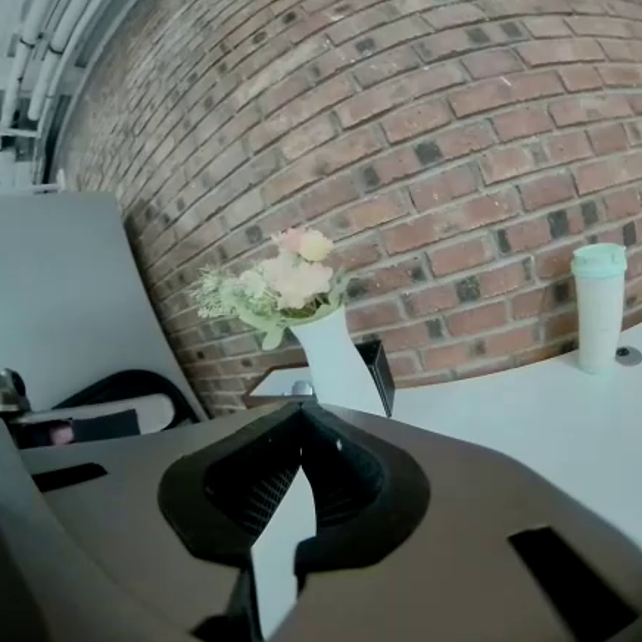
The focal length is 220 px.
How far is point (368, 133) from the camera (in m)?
0.320
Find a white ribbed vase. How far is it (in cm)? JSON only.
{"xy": [342, 380], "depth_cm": 28.9}
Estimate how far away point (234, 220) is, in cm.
47.8
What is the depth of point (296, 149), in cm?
37.7
